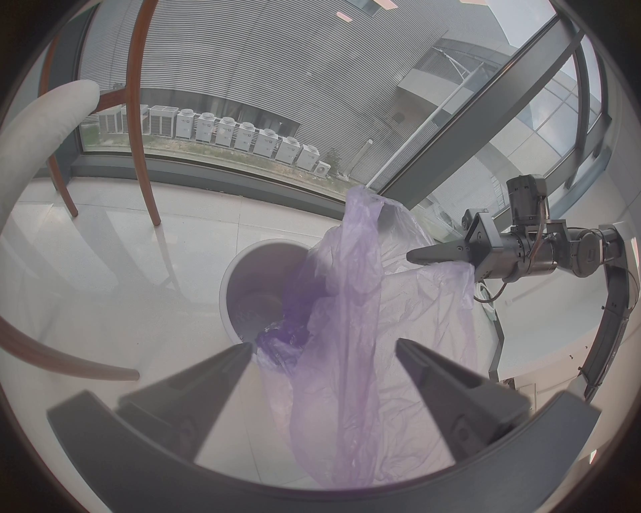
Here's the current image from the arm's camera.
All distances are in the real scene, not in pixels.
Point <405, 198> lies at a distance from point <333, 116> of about 46.5 cm.
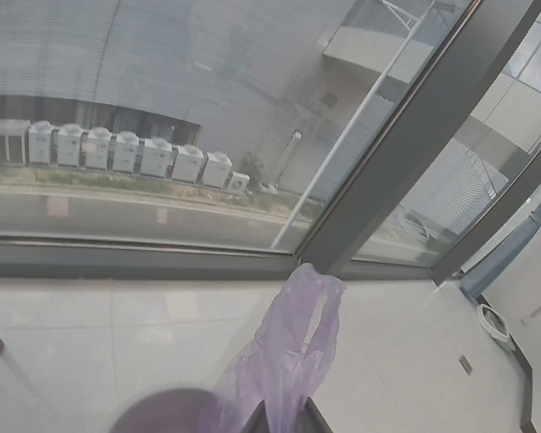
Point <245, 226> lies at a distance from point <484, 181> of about 139.3 cm.
